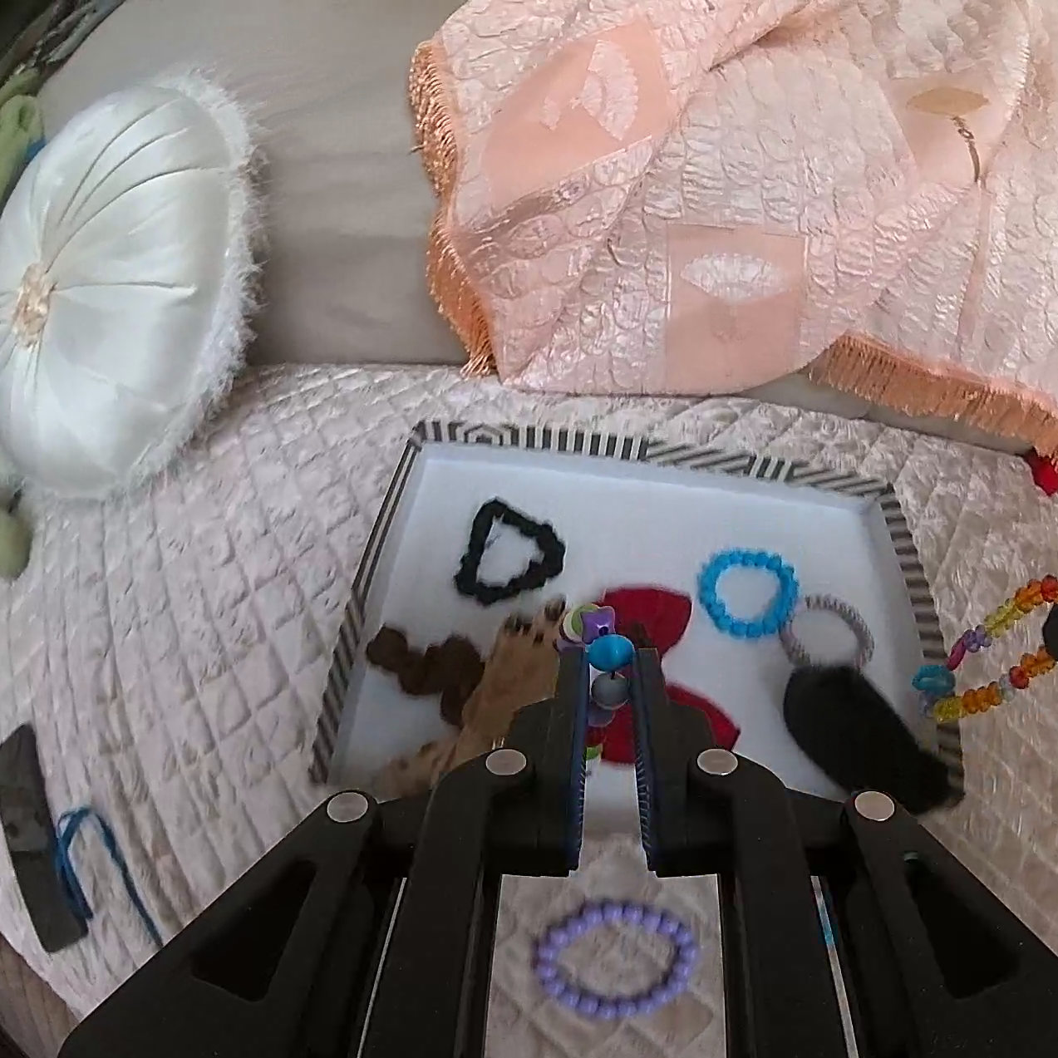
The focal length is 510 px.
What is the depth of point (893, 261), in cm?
28.6
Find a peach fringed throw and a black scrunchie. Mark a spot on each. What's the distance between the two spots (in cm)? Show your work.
Peach fringed throw: at (687, 196), depth: about 29.4 cm
Black scrunchie: at (549, 564), depth: about 29.1 cm
Difference across the image: about 26.9 cm
Depth difference = 29.4 - 29.1 = 0.3 cm
Distance = sqrt(difference across the image^2 + depth difference^2) = sqrt(26.9^2 + 0.3^2) = 26.9 cm
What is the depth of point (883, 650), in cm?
28.8
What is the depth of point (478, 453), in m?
0.326
